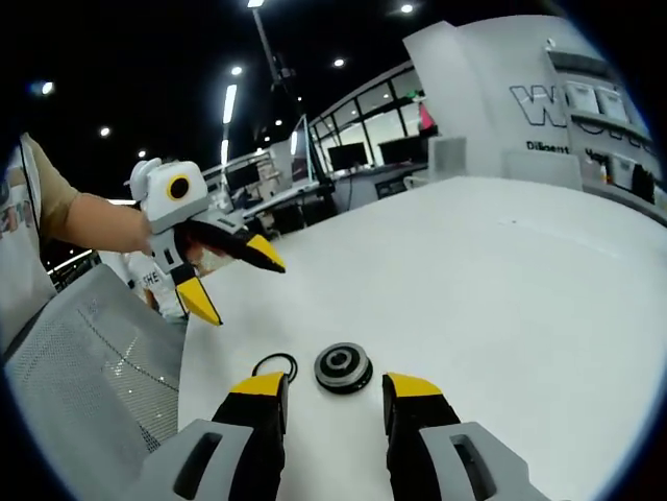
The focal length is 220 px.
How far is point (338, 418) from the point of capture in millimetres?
129

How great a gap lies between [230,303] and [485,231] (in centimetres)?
46.0

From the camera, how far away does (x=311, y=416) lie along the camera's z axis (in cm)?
13.4

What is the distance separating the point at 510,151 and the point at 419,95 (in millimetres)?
2498

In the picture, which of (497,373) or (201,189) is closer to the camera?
(497,373)

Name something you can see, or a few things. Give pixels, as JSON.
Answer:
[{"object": "ring", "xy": [273, 365]}]

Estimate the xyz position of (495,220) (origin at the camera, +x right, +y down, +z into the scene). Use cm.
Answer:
(32.5, -9.0, 35.8)

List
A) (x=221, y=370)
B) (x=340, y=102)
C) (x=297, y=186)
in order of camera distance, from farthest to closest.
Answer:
(x=340, y=102)
(x=297, y=186)
(x=221, y=370)

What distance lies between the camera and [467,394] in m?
0.114

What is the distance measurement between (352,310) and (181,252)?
0.193 meters

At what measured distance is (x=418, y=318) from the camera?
7.88 inches

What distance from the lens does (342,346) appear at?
17.0 cm

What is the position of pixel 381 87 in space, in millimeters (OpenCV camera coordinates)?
(739, -2871, 2645)

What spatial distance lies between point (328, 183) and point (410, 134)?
2903 millimetres

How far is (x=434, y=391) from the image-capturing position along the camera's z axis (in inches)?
2.91

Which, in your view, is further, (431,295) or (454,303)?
(431,295)

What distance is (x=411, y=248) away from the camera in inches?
13.43

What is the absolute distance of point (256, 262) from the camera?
0.215 m
